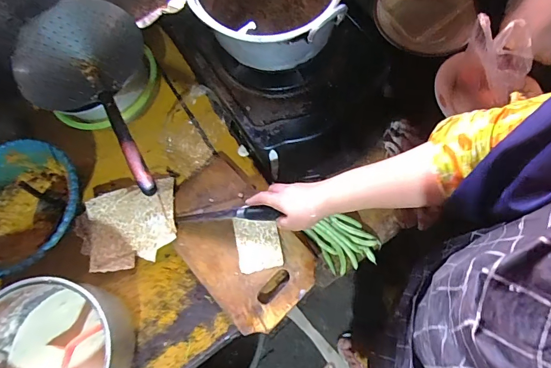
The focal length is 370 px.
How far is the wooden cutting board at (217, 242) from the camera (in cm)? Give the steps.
Endpoints: (182, 181), (291, 309)
Physical span: about 27.6 cm
Span in the image = sqrt((291 - 182)^2 + (309 - 181)^2) = 168 px
Depth = focal length * physical span / span in the image = 370 * 27.6 / 168 = 60.8 cm
